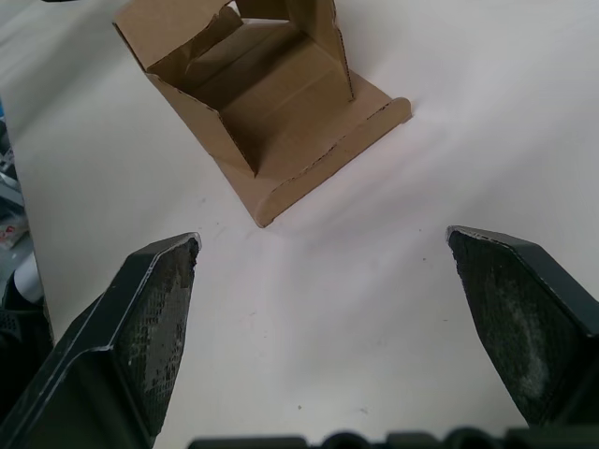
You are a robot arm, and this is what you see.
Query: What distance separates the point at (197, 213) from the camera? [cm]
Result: 19.6
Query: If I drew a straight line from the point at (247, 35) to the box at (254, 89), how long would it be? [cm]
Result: 5.8
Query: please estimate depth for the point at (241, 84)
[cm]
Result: 23.4
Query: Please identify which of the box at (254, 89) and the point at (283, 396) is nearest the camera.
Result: point at (283, 396)
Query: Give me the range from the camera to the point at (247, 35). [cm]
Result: 25.8
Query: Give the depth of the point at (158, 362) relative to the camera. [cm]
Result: 7.0
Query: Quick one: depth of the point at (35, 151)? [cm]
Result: 27.7
